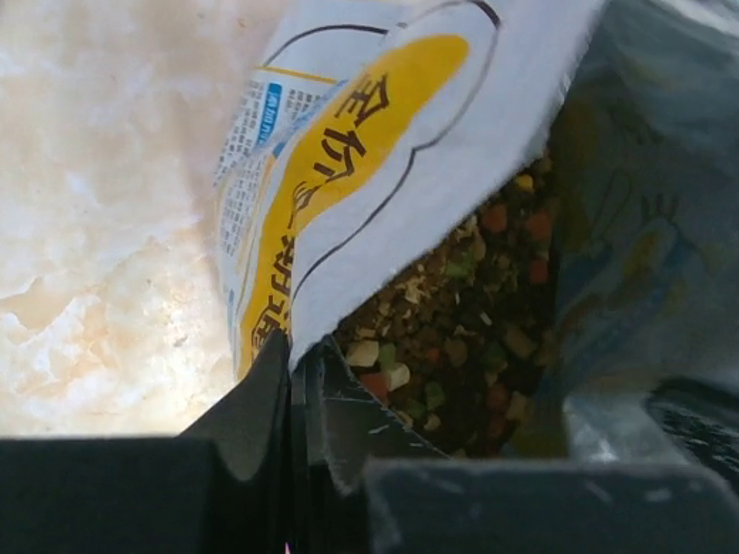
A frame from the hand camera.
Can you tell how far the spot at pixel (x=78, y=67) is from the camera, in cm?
33.2 cm.
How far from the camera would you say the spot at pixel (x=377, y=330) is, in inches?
12.9 in.
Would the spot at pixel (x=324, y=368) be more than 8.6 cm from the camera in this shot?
Yes.
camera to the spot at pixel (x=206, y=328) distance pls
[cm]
39.4 cm.
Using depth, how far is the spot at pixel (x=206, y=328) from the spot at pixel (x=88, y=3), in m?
0.207 m.
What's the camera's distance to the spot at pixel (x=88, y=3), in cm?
32.6 cm.
